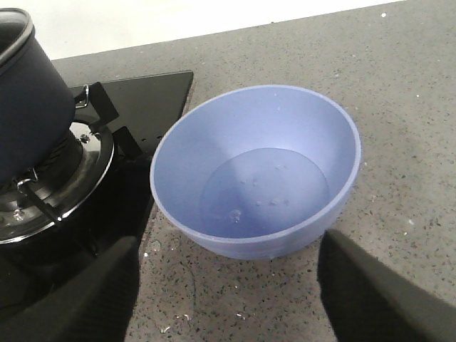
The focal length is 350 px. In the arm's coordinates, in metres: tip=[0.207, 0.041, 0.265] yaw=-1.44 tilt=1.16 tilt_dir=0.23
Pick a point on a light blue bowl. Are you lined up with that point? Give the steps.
Light blue bowl: pixel (254, 171)
Where the gripper would land if lowered vertically: below the picture
Offset right in the picture ~ -0.007 m
Offset up in the picture ~ 0.155 m
Picture right, in the arm's axes = (cos(yaw), sin(yaw)) = (cos(-1.44), sin(-1.44)) = (0.130, -0.991)
Picture up, in the arm's axes = (-sin(yaw), cos(yaw)) = (0.991, 0.130)
Move = offset right * picture right + offset up * picture up = -0.007 * (0.130, -0.991) + 0.155 * (0.991, 0.130) = (0.153, 0.027) m
New position = tip + move = (0.207, 0.041) + (0.153, 0.027) = (0.360, 0.068) m
Length of the move = sqrt(0.153**2 + 0.027**2) = 0.155 m
Lined up (within 0.02 m)? 0.155 >= 0.02, so no
